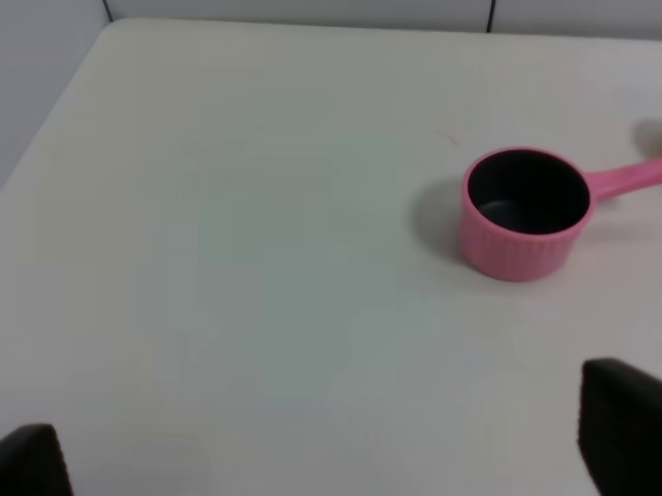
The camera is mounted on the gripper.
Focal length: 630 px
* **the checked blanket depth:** no checked blanket in view
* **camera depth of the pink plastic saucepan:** 0.465 m
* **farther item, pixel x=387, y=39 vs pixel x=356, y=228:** pixel x=387, y=39
